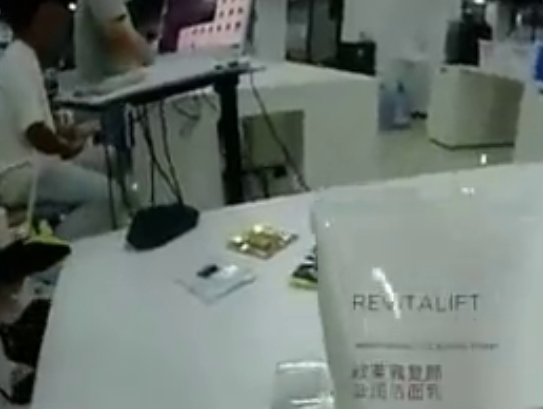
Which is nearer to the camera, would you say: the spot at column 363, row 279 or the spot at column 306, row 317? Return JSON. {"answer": "spot at column 363, row 279"}
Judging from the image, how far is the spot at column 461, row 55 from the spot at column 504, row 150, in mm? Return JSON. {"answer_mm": 885}
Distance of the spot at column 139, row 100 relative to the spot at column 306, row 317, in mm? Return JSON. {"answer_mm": 423}
